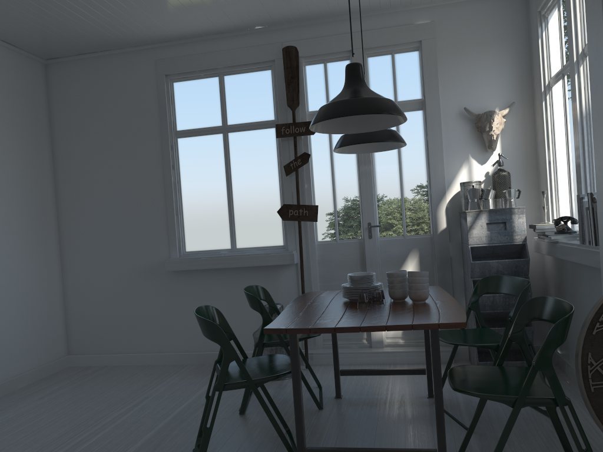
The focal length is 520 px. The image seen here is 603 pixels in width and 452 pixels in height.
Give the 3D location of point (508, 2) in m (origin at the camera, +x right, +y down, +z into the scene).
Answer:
(2.06, -2.32, 5.21)

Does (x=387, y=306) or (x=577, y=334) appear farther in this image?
(x=577, y=334)

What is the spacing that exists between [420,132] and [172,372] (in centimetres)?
369

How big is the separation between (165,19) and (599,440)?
16.9 ft

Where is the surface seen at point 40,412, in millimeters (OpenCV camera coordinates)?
(-2305, 1570, 4618)

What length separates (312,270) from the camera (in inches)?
224

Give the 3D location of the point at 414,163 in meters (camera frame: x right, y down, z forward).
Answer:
(1.19, -0.75, 5.49)

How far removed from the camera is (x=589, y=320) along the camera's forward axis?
289cm

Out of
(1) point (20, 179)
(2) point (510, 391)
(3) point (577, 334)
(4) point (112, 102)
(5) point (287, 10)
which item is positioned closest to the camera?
(2) point (510, 391)

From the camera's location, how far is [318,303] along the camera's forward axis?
375 cm

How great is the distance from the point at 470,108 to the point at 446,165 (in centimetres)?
62

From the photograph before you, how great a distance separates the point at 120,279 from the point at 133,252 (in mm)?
373

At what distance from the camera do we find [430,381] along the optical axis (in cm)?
429

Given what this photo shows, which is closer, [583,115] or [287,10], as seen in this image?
[583,115]

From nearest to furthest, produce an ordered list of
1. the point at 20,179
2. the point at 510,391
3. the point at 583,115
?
the point at 510,391 < the point at 583,115 < the point at 20,179

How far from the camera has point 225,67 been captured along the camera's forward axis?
5.82 meters

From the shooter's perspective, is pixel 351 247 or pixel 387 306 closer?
pixel 387 306

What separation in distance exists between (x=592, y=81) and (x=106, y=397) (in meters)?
4.70

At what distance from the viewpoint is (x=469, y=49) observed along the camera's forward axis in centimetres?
529

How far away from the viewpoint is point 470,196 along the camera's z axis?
4985 mm

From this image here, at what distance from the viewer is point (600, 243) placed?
3.19 meters

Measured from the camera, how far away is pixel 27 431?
417cm

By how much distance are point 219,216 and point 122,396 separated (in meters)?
2.15
